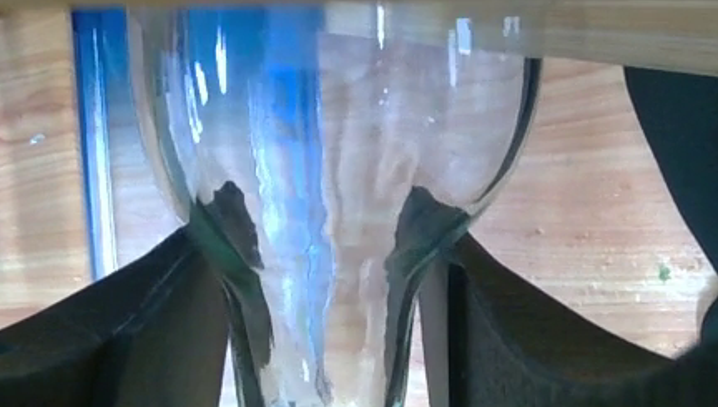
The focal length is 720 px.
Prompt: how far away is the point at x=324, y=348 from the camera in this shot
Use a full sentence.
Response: The z-distance from the camera to the point at x=324, y=348 is 110 mm.

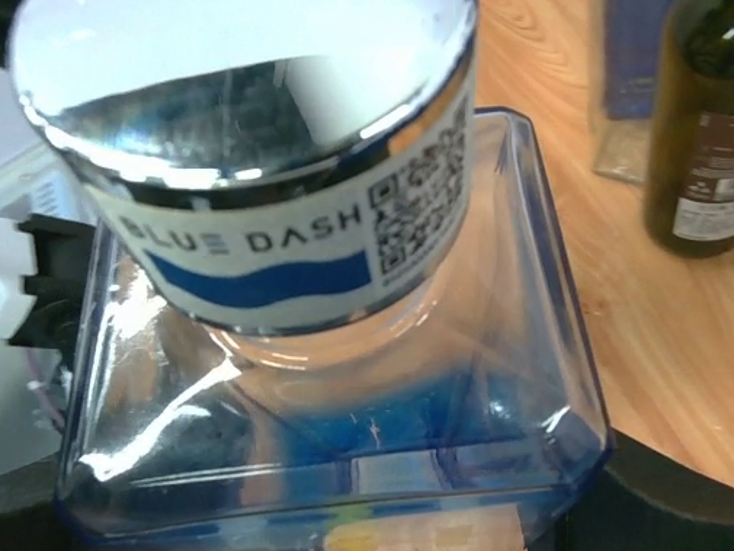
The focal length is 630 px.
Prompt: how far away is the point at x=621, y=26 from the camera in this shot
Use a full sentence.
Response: The z-distance from the camera to the point at x=621, y=26 is 390 mm.

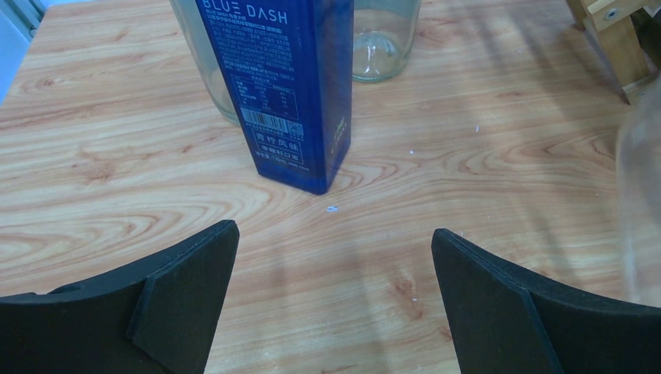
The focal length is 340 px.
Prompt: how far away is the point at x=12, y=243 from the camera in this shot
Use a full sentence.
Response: The z-distance from the camera to the point at x=12, y=243 is 238 mm.

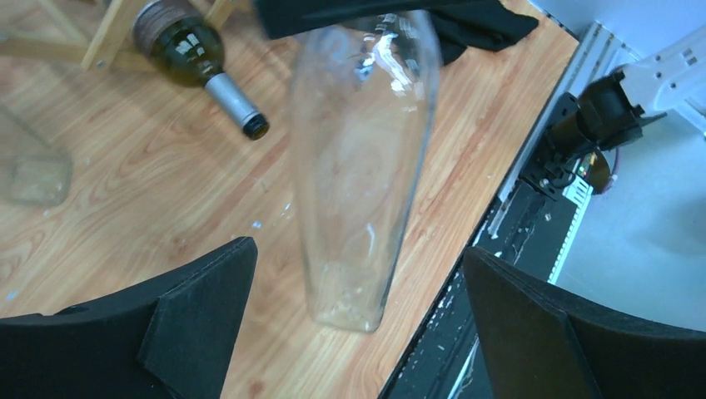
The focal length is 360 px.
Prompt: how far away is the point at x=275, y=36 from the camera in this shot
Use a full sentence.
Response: The z-distance from the camera to the point at x=275, y=36 is 98 mm.

